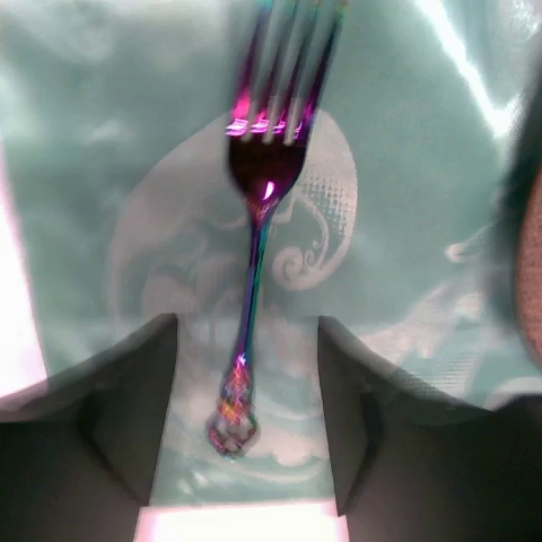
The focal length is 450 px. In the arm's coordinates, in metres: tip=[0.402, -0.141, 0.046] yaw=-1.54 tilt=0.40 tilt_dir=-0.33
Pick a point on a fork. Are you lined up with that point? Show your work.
Fork: pixel (256, 237)
Spot straight below the gripper: (238, 287)
Gap right in the picture ≈ 0.008 m
Gap up in the picture ≈ 0.022 m
Picture right, in the arm's axes = (cos(yaw), sin(yaw)) = (cos(-1.54), sin(-1.54)) = (0.031, -1.000)
Picture up, in the arm's axes = (-sin(yaw), cos(yaw)) = (1.000, 0.031)
Move = gap right × picture right + gap up × picture up = 0.008 × (0.031, -1.000) + 0.022 × (1.000, 0.031) = (0.022, -0.007) m
New position = tip + move = (0.402, -0.141) + (0.022, -0.007) = (0.424, -0.148) m
Length of the move = √(0.022² + (-0.007)²) = 0.023 m
Lined up (within 0.02 m)? 0.023 ≥ 0.02, so no
